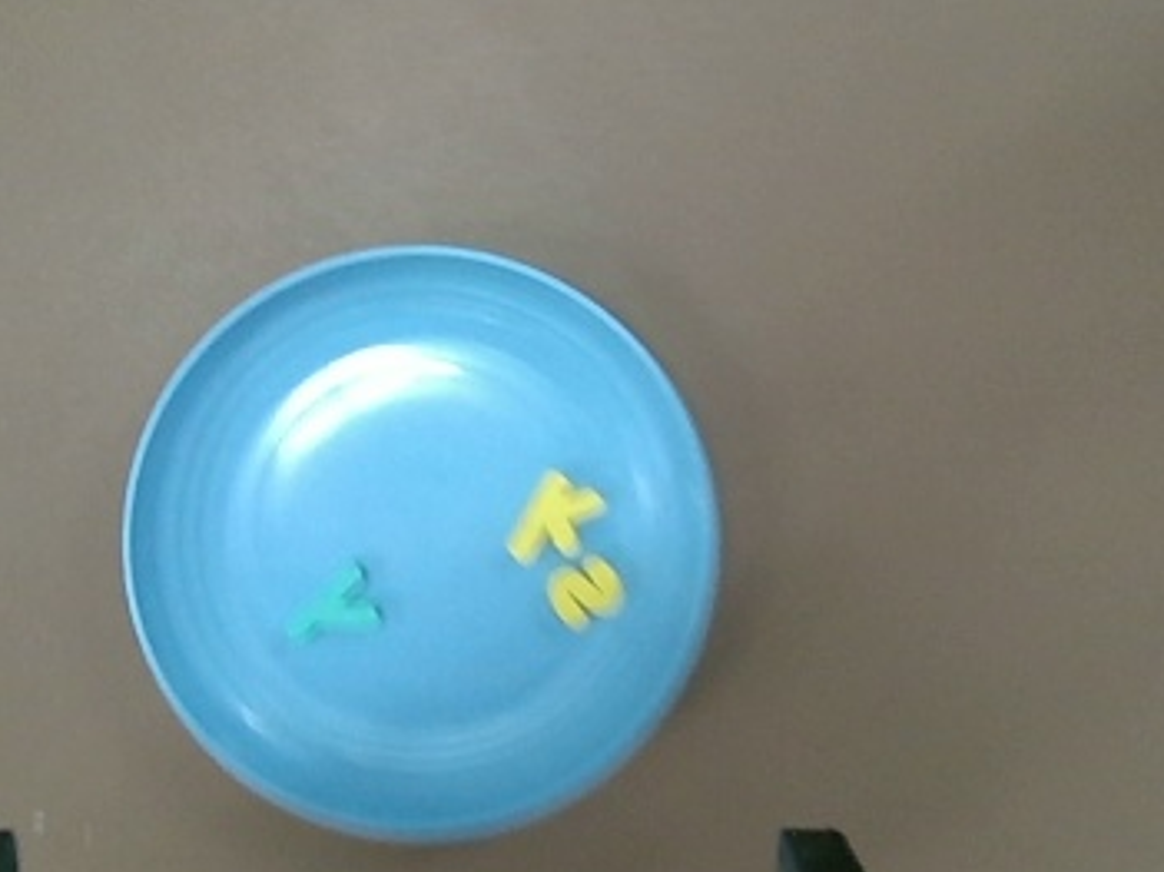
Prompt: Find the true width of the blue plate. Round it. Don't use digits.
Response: Twenty centimetres

